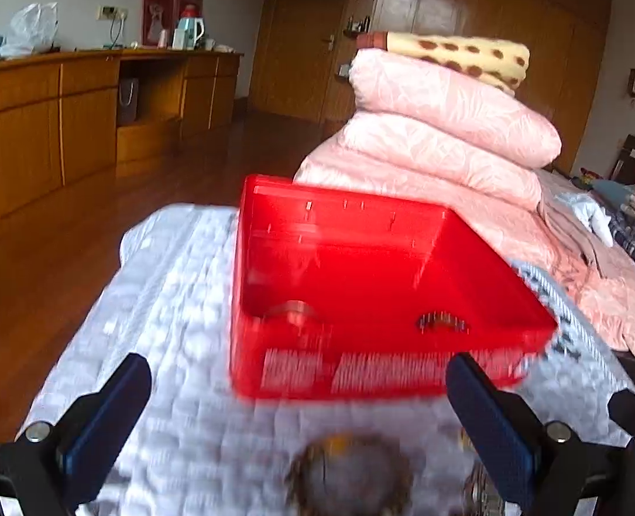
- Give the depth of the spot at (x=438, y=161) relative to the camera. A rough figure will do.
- It's about 94 cm away.
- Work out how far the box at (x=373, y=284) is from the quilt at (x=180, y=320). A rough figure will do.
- Around 19 cm, point to point.
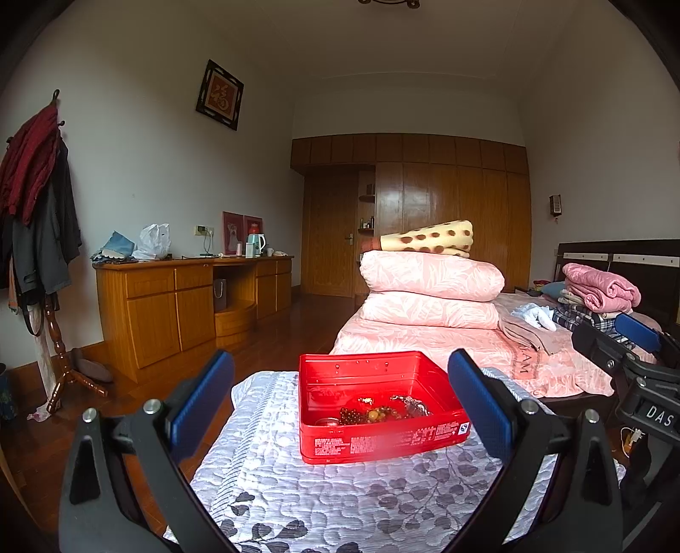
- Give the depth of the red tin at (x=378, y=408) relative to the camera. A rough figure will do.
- It's about 38 cm away.
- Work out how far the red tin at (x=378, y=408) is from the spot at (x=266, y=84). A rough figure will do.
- Around 390 cm, point to point.
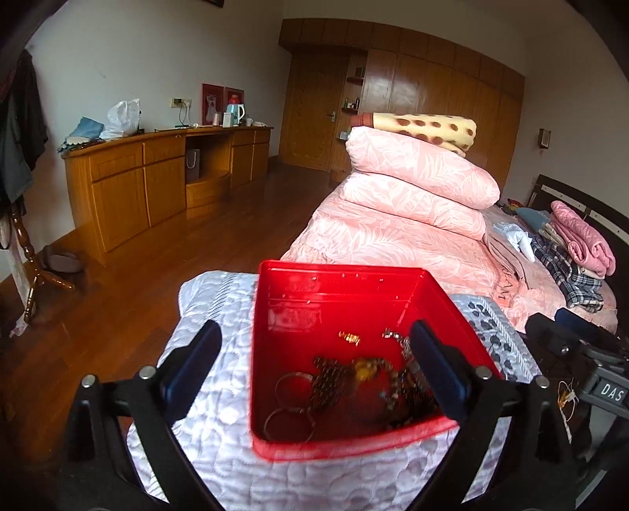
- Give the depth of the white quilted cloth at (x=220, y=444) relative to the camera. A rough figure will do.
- It's about 16 cm away.
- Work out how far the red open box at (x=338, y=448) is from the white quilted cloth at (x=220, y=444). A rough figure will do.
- Around 11 cm, point to point.
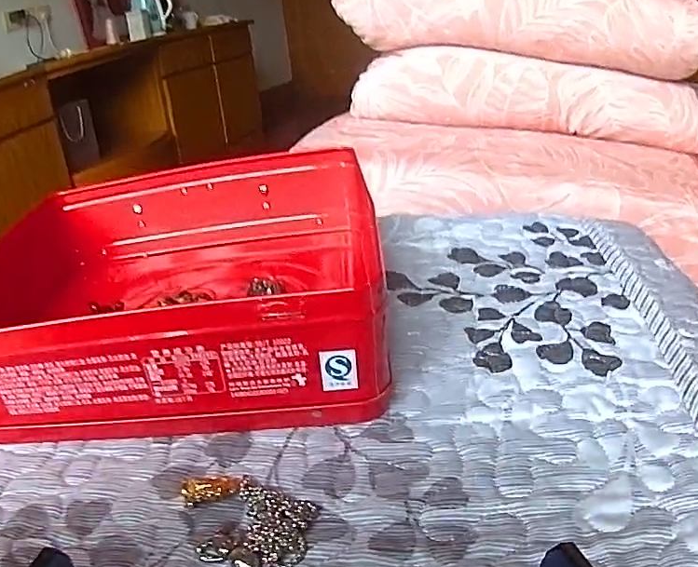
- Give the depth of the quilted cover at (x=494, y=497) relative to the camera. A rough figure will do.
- It's about 21 cm away.
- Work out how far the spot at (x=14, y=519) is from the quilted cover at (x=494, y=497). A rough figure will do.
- Around 21 cm, point to point.
